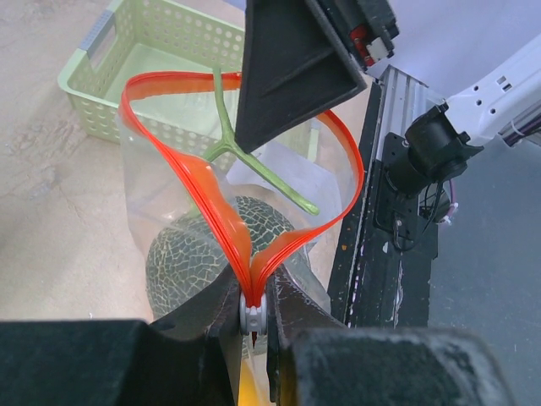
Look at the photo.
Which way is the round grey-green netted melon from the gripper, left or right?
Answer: Left.
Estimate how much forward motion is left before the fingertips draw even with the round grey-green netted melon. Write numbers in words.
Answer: Twenty-seven millimetres.
